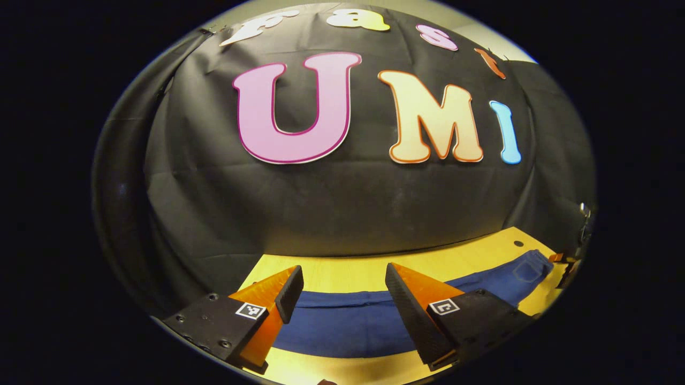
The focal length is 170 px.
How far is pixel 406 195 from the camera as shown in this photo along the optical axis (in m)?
0.471

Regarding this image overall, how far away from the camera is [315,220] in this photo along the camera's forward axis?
0.501m

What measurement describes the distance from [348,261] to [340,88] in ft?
1.912

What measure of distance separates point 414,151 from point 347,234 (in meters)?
0.345

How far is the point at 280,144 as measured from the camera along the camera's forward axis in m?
0.409

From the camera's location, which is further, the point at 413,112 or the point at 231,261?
the point at 231,261

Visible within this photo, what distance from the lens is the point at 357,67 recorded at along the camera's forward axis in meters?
0.326

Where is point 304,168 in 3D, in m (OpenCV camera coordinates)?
(-0.098, -0.078, 0.436)

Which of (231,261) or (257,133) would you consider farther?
(231,261)

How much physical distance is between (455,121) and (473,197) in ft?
1.002

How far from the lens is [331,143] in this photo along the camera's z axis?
41.1cm

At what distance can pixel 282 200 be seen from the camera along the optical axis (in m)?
0.473

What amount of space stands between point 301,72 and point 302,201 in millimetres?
408

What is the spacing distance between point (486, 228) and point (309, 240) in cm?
76.2

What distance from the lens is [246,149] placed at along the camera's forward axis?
40.9 centimetres

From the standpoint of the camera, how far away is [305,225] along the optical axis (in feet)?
1.667

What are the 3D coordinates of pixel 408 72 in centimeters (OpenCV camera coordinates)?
(18.2, -38.3, 33.0)

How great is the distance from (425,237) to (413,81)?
0.575 meters

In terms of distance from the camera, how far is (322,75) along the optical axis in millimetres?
334

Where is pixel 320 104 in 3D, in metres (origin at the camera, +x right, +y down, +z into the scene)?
(-0.054, -0.257, 0.368)
